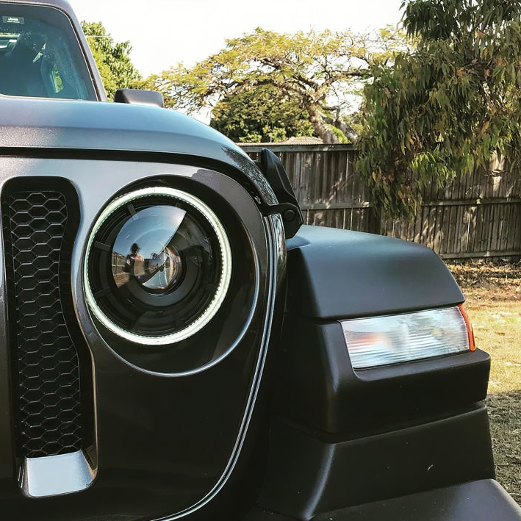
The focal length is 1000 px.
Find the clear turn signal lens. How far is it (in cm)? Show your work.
Pixel: (407, 337)
Endpoints: (347, 345), (470, 328)
Size in the image = sqrt((470 - 347)^2 + (345 - 328)^2) = 124 px
Actual size ≈ 16.0 cm
Depth = focal length * actual size / size in the image = 1000 * 16.0 / 124 = 129.0 cm
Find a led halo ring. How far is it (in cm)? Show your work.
Pixel: (220, 284)
Endpoints: (148, 344), (178, 189)
Size in the image = sqrt((178 - 148)^2 + (344 - 189)^2) = 158 px
Actual size ≈ 18.3 cm
Depth = focal length * actual size / size in the image = 1000 * 18.3 / 158 = 115.8 cm
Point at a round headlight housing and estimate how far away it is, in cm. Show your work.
Pixel: (157, 266)
Endpoints: (138, 342), (175, 189)
Size in the image = sqrt((175 - 138)^2 + (342 - 189)^2) = 157 px
Actual size ≈ 18.1 cm
Depth = focal length * actual size / size in the image = 1000 * 18.1 / 157 = 115.3 cm
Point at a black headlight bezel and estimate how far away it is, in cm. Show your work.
Pixel: (231, 303)
Endpoints: (170, 374), (225, 181)
Size in the image = sqrt((225 - 170)^2 + (374 - 181)^2) = 201 px
Actual size ≈ 23.7 cm
Depth = focal length * actual size / size in the image = 1000 * 23.7 / 201 = 117.9 cm
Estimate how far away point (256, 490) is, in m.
1.292
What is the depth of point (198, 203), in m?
1.166
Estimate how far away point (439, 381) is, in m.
1.282
